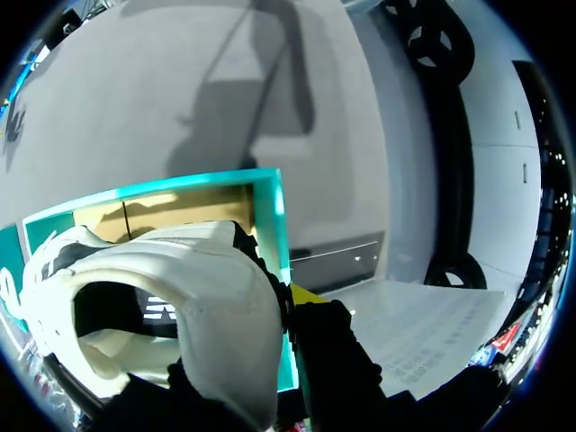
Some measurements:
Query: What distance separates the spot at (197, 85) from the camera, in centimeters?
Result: 23.1
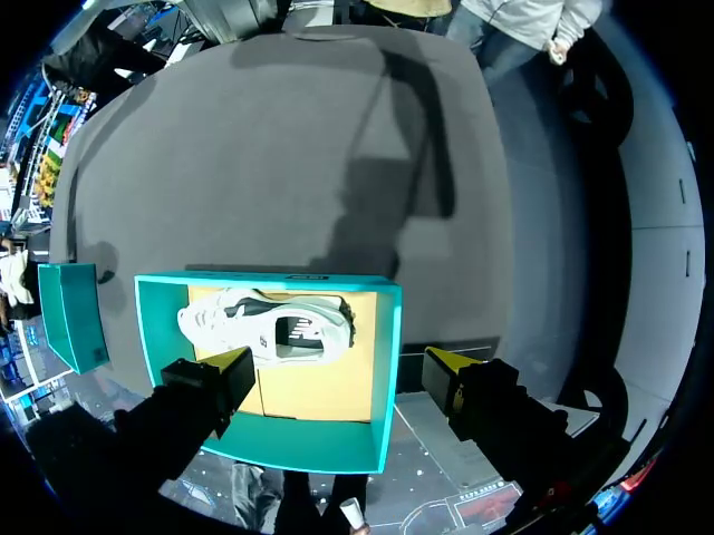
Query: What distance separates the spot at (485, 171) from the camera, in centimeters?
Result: 38.1
